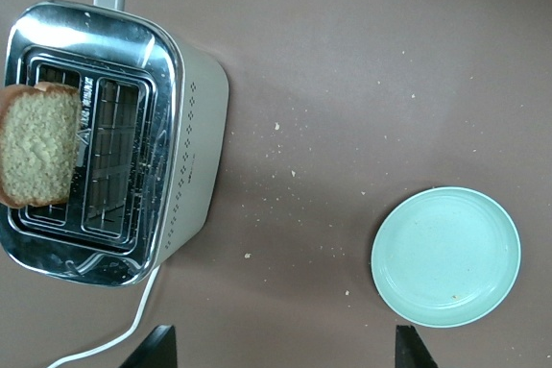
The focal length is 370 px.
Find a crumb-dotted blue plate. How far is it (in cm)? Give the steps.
Position in the image: (446, 251)
Edge pixels: (372, 257), (519, 257)
Size in pixels = 519 - 372 = 147 px
Real size ≈ 19.9 cm
Distance from the camera = focal length · real size / size in pixels = 370 · 19.9 / 147 = 50.1 cm
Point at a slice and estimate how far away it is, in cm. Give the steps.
Position in the image: (39, 115)
Edge pixels: (40, 83), (40, 205)
Size in pixels = 205 - 83 = 122 px
Real size ≈ 10.4 cm
Distance from the camera = focal length · real size / size in pixels = 370 · 10.4 / 122 = 31.5 cm
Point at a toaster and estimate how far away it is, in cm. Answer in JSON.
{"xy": [155, 92], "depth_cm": 31.3}
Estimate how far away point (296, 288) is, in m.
0.537
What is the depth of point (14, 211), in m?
0.335
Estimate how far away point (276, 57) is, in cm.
47.9
